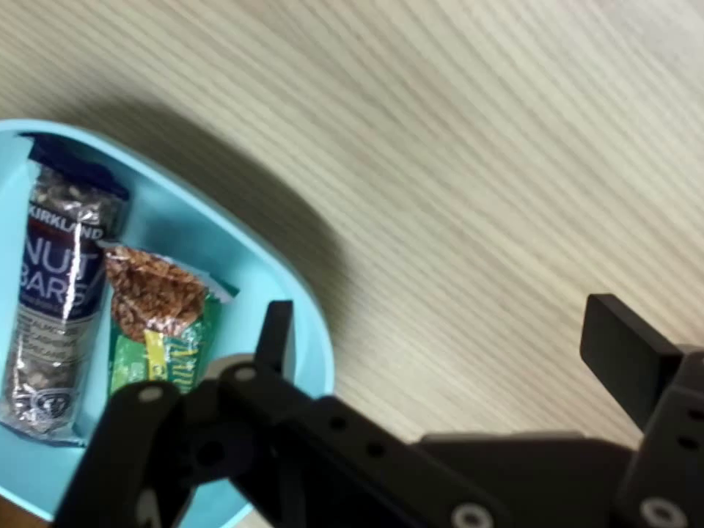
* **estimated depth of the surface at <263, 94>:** 0.20 m.
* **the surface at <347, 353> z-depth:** 0.24 m.
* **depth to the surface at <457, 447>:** 0.09 m.
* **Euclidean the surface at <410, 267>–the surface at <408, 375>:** 0.05 m.
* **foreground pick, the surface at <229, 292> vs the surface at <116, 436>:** The surface at <116, 436>.
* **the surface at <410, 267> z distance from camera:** 0.22 m.
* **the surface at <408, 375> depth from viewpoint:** 0.24 m.
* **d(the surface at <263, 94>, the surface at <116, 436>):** 0.14 m.
